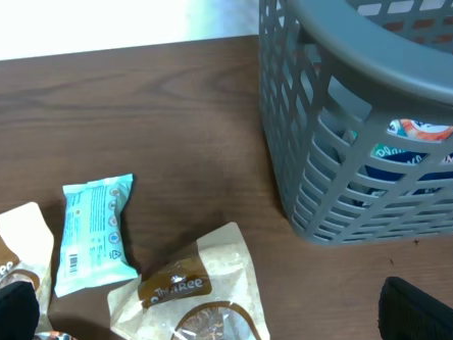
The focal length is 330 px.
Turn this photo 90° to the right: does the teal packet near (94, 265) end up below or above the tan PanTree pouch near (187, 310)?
Above

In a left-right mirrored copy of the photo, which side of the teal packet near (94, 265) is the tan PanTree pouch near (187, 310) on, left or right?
Left

